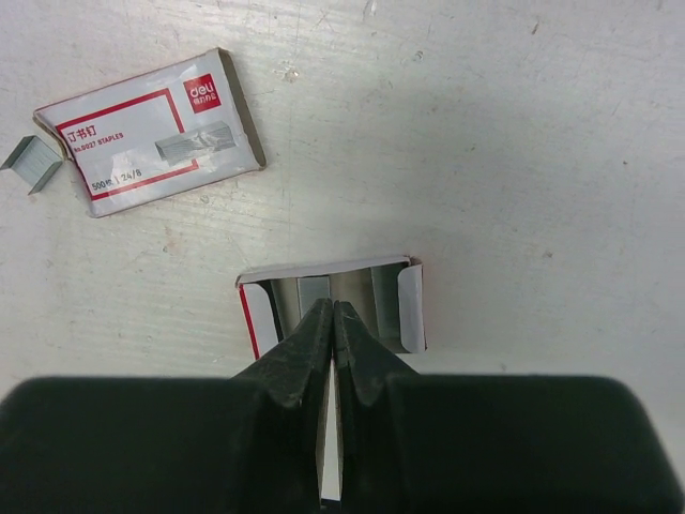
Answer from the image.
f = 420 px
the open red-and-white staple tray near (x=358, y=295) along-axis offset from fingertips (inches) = 0.5
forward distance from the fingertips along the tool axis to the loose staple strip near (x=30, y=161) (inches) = 1.7
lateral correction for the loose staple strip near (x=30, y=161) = left
